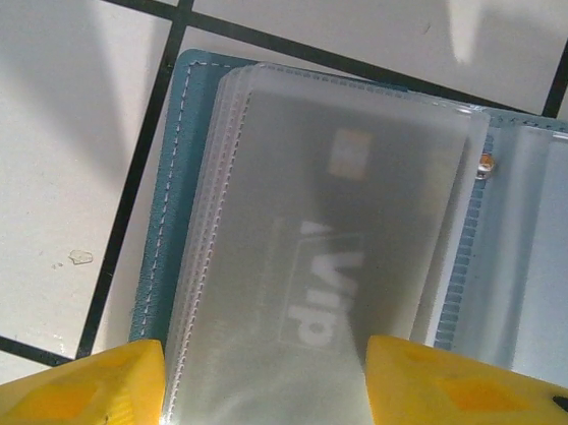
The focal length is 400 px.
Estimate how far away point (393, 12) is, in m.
0.10
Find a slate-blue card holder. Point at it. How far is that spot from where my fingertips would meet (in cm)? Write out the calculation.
Where the fingertips would meet: pixel (263, 359), depth: about 9.3 cm
Slate-blue card holder: pixel (170, 197), depth: about 10.4 cm
Ahead = object depth - fingertip depth = 10.4 - 9.3 = 1.1 cm
Right of the fingertips: about -2.4 cm
Down from the fingertips: about -3.8 cm
Distance = sqrt(ahead^2 + right^2 + down^2) = sqrt(1.1^2 + (-2.4)^2 + (-3.8)^2) = 4.6 cm
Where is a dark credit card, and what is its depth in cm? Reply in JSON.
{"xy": [336, 269], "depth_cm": 9.8}
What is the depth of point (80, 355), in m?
0.11
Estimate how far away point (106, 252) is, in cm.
10.9
